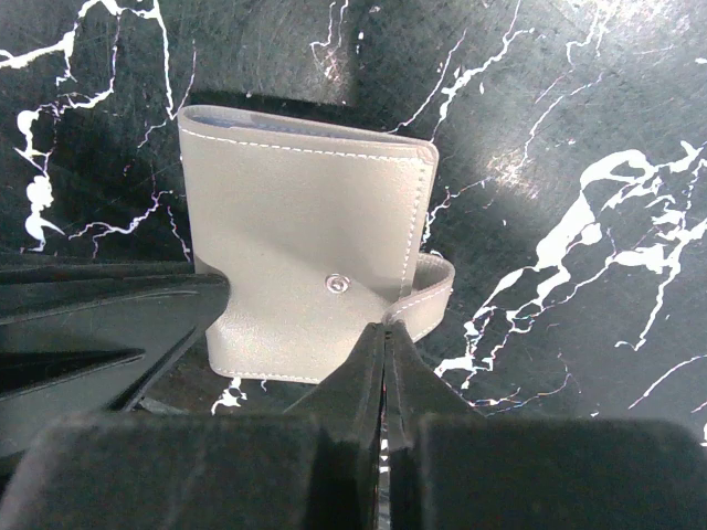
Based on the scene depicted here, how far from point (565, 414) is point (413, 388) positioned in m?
0.161

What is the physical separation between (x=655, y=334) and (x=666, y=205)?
61 mm

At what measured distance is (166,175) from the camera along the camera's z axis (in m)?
0.166

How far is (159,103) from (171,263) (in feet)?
0.179

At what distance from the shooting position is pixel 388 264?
15.9cm

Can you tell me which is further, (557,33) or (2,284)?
(2,284)

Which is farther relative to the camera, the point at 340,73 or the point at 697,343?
the point at 697,343

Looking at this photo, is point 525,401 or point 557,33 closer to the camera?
point 557,33

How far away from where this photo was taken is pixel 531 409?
216 mm

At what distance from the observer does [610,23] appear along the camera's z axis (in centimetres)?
12.3

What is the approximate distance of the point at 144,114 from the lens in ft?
0.505

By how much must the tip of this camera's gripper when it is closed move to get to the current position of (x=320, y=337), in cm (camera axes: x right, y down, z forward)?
(-2.2, 0.7, 3.3)

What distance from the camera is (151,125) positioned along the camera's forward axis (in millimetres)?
156

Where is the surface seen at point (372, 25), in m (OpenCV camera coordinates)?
(0.006, -0.065, 0.131)

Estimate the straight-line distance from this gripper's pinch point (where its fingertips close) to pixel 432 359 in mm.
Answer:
64

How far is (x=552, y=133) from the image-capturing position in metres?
0.142

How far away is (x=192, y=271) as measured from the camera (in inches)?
6.92

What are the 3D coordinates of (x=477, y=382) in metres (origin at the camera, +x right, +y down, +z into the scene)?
(0.056, 0.053, 0.211)

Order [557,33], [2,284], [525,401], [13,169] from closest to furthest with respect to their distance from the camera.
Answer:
[557,33], [2,284], [13,169], [525,401]

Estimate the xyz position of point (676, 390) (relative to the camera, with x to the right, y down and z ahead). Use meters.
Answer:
(0.144, 0.056, 0.201)

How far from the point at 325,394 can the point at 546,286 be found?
0.385 feet

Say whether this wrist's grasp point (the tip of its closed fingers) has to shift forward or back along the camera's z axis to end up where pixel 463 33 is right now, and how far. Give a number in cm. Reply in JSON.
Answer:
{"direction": "back", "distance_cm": 2.0}

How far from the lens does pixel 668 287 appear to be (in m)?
0.170

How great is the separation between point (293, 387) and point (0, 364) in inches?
4.66

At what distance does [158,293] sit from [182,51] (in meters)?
0.072

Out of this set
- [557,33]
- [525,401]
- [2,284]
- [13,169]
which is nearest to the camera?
[557,33]

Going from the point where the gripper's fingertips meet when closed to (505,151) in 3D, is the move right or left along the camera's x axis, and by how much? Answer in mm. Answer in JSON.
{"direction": "right", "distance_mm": 38}
